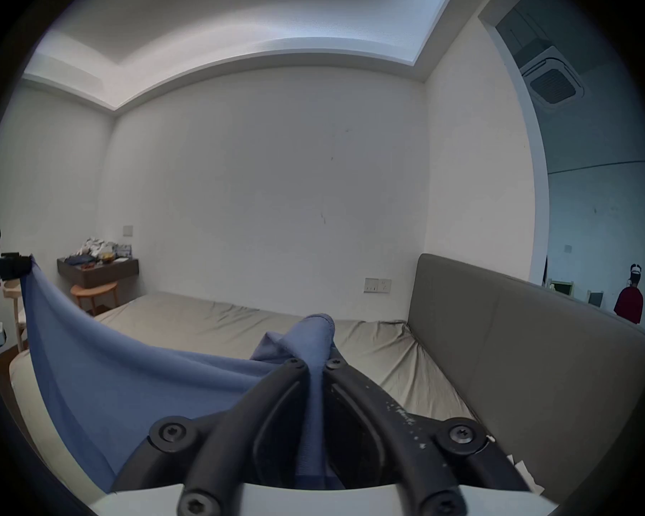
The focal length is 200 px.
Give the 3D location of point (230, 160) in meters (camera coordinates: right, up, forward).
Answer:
(-0.635, 0.673, 1.212)

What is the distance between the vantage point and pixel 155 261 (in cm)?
132.0

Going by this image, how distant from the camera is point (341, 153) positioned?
3.913 ft

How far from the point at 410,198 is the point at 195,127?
169.3cm

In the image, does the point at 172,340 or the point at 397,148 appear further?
the point at 397,148

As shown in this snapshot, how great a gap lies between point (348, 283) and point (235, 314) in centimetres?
76.2

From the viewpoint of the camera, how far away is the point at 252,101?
114.9 cm

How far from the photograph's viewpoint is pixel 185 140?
3.903 feet

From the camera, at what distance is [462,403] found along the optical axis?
0.528 meters

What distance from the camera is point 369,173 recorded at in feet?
3.952

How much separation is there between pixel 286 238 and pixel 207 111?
48.71 inches

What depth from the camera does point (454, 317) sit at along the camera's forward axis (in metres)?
0.750

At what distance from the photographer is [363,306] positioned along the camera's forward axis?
4.309 ft

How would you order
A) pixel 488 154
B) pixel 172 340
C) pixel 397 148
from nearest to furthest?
pixel 488 154
pixel 172 340
pixel 397 148

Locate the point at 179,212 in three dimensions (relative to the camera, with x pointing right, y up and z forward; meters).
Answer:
(-1.083, 0.351, 1.264)

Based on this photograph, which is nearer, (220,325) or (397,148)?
(220,325)

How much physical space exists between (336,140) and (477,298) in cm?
118.5

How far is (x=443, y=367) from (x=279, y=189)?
1.349m

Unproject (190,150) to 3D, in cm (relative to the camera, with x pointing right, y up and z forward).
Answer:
(-101.0, 82.6, 120.1)

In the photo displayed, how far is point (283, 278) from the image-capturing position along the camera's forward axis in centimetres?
130.4

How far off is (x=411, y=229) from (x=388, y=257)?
24.2 cm

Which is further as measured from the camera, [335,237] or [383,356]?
[335,237]

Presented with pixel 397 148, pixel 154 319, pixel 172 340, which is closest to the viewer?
pixel 172 340
